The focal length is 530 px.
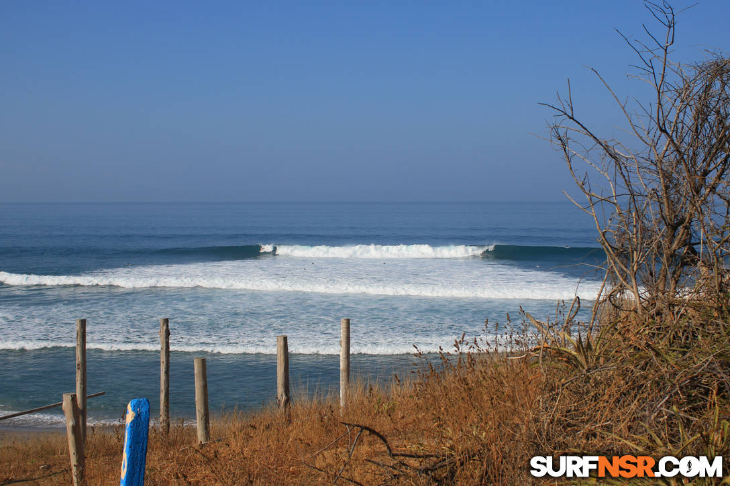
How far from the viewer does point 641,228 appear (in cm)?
507

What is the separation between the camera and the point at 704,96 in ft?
15.3

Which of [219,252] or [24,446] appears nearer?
[24,446]

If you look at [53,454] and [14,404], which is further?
[14,404]

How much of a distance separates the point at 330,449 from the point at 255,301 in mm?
15063

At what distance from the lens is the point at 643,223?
16.7 feet

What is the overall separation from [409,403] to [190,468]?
245 centimetres

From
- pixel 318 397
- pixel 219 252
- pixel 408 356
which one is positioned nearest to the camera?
pixel 318 397

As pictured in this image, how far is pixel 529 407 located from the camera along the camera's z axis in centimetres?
423

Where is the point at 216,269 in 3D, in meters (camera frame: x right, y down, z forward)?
(-8.09, 1.46, 29.02)

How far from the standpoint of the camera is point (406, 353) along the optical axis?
13.0 m

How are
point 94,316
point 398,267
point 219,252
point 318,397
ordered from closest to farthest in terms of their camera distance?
point 318,397 < point 94,316 < point 398,267 < point 219,252

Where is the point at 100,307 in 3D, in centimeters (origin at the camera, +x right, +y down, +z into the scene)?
(-953, 232, 1920)

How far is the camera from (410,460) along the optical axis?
4.68 meters

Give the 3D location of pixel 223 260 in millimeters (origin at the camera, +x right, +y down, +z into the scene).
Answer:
(-9404, 1156, 35344)

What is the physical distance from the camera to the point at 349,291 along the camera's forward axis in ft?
73.0

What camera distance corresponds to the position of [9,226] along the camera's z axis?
59.5 meters

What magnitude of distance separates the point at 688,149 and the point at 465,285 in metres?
18.9

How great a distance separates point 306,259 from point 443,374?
30289 millimetres

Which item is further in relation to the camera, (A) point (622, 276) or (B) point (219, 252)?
(B) point (219, 252)

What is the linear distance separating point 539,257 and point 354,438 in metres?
32.9

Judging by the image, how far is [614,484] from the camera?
12.2 feet

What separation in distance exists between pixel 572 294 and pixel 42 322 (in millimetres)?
18945
